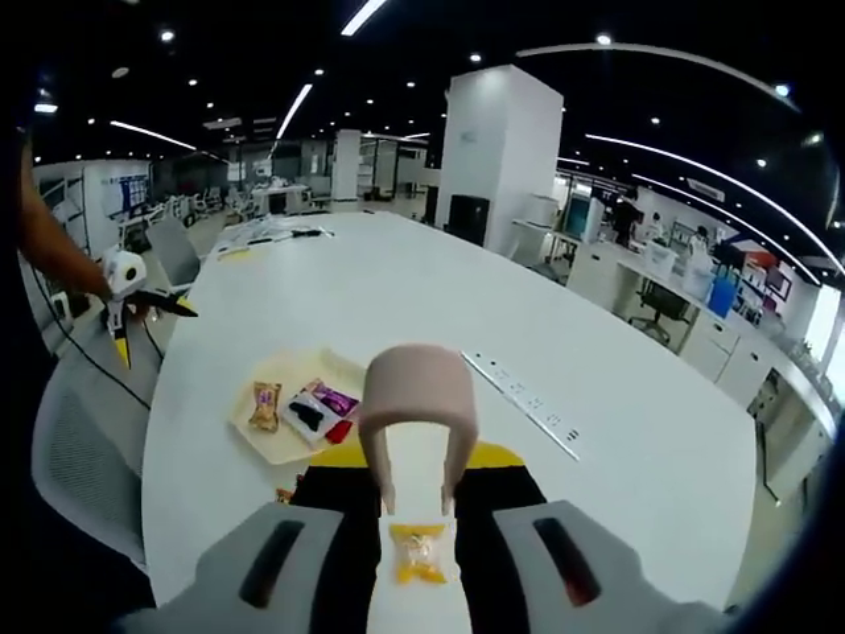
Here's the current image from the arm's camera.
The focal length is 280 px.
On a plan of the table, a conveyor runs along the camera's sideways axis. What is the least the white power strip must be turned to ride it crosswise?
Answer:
36 degrees
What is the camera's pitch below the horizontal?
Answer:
29 degrees
